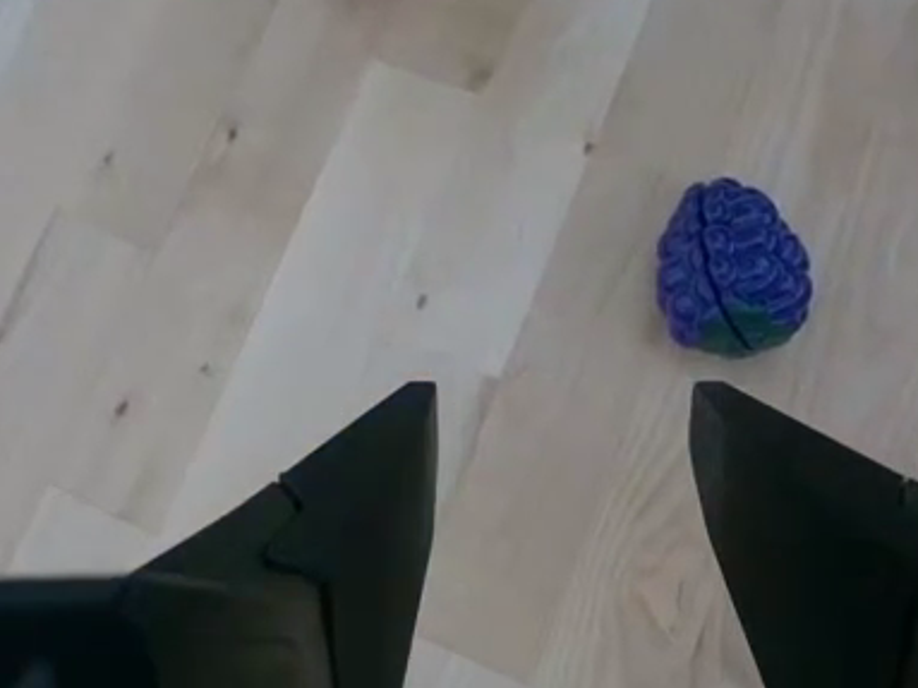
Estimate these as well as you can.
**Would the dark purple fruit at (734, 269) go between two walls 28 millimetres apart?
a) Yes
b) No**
b

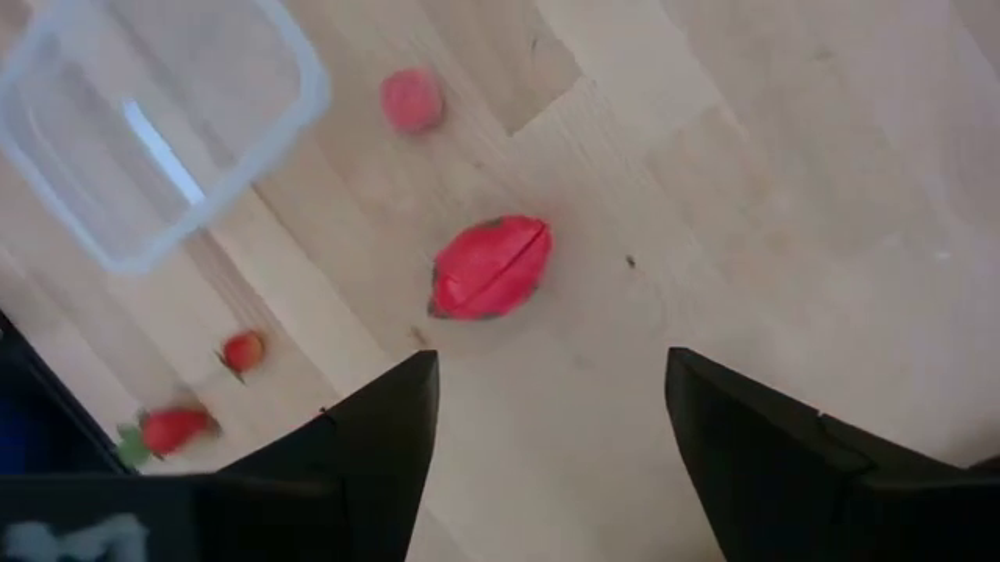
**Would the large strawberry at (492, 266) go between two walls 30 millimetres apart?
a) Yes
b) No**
b

